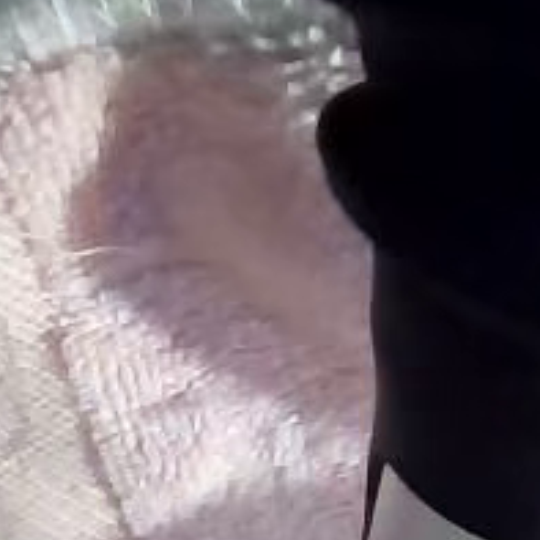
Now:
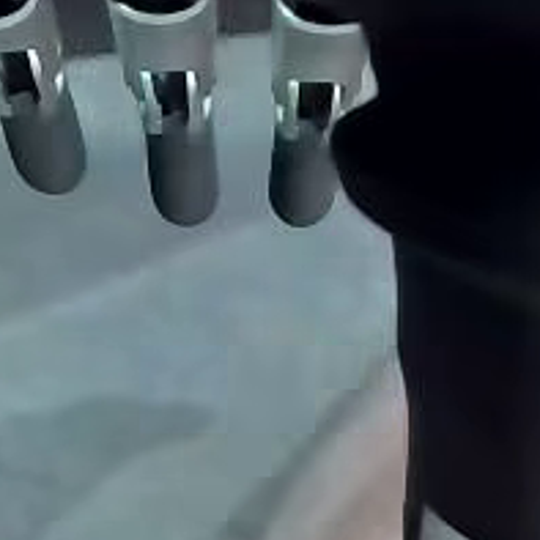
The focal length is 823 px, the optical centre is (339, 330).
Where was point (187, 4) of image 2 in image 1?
moved
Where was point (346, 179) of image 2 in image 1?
on the gripper
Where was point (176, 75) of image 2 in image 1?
moved
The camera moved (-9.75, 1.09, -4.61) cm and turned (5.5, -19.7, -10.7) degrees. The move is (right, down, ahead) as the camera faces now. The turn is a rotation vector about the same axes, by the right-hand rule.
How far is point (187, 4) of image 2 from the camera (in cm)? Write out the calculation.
Same point in image 1: it moved, so can't triangulate
Depth by eye ≈ 13.0 cm
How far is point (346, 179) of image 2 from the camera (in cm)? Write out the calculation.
Same point in image 1: it moves with the camera, so can't triangulate
Depth by eye ≈ 7.0 cm
